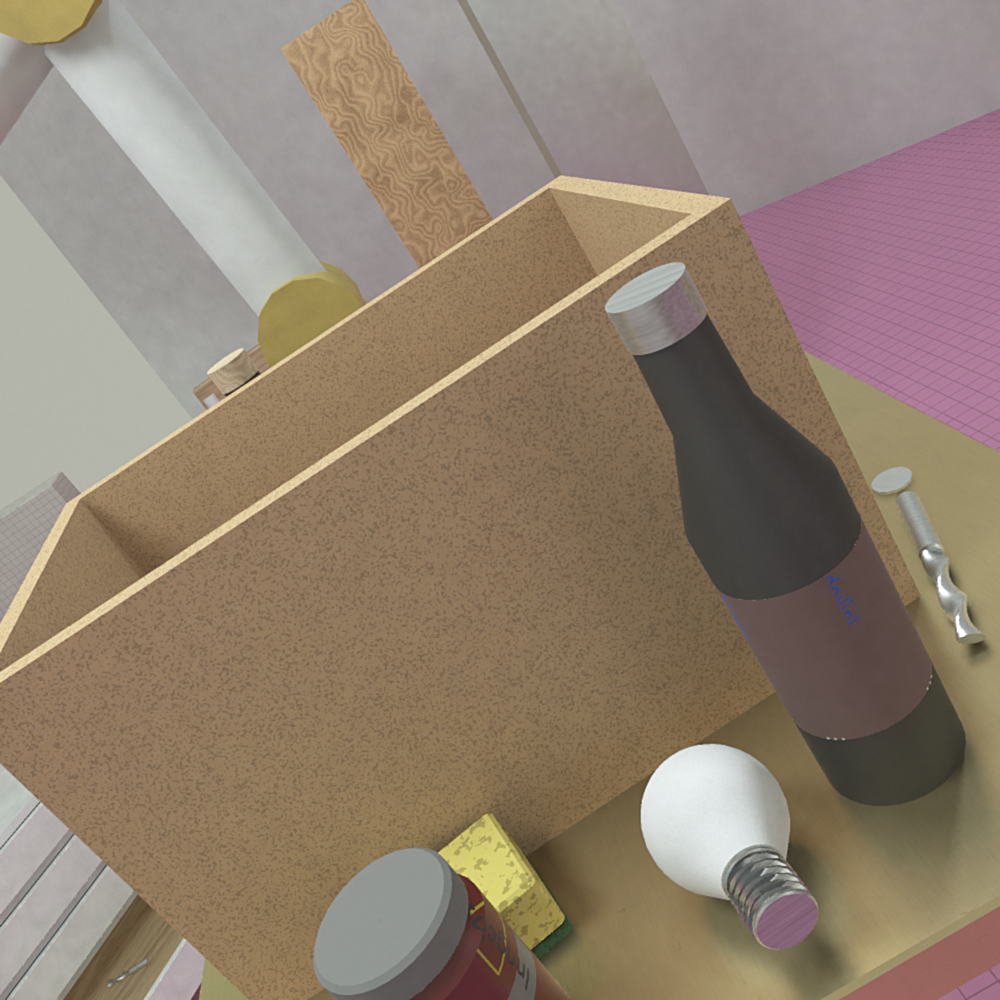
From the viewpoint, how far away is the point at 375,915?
0.356 m

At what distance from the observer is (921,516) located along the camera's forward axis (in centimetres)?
52.7

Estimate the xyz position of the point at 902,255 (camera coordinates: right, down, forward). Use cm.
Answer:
(114.9, -69.8, 291.2)

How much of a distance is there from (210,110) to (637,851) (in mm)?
4794

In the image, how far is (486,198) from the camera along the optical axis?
4375mm

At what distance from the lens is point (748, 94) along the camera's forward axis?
12.171 ft

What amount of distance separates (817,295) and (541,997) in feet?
9.512

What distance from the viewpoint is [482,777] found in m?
0.479

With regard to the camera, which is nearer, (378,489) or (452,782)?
(378,489)

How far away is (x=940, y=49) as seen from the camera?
3.393 metres

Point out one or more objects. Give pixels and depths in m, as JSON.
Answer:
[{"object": "coin", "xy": [892, 481], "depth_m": 0.581}, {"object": "bulb", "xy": [728, 839], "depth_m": 0.381}]

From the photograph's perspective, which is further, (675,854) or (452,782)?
(452,782)

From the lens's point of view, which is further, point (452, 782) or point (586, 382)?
point (452, 782)

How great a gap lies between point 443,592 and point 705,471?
0.139 metres

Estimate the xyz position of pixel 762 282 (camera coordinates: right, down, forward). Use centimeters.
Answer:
(11.0, -9.1, 42.7)

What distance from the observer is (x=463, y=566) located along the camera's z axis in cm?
44.1

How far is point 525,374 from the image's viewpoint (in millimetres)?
418

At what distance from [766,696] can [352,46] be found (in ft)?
7.575
